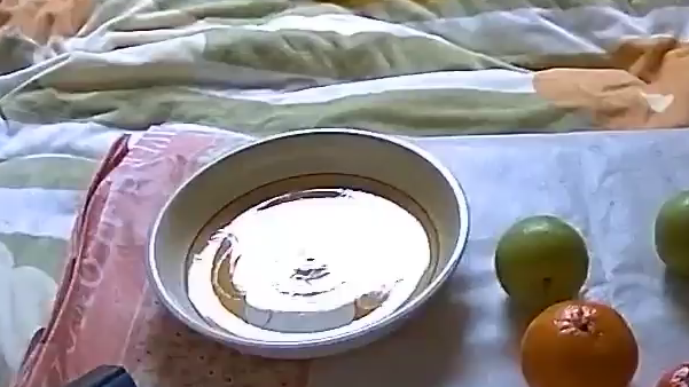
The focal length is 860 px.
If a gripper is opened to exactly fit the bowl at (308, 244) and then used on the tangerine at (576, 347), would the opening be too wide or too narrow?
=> Too wide.
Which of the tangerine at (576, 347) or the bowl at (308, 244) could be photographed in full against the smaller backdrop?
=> The tangerine.
